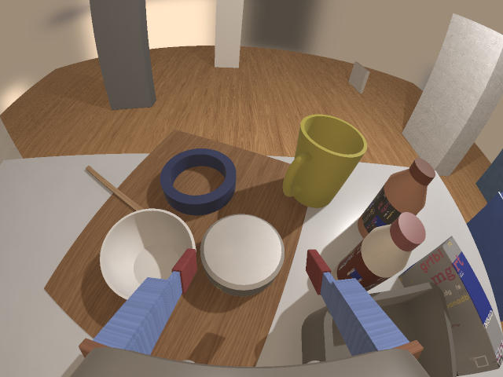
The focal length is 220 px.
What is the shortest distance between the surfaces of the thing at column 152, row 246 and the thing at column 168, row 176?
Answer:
approx. 1.3 inches
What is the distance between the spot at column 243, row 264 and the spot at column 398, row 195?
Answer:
approx. 7.1 inches
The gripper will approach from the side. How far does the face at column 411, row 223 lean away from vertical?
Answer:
approx. 90°
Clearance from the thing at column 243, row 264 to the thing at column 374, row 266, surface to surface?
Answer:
approx. 2.6 inches
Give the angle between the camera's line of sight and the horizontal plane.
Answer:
approx. 49°
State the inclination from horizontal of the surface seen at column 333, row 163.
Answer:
approx. 86°
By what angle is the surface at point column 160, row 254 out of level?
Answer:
approx. 0°
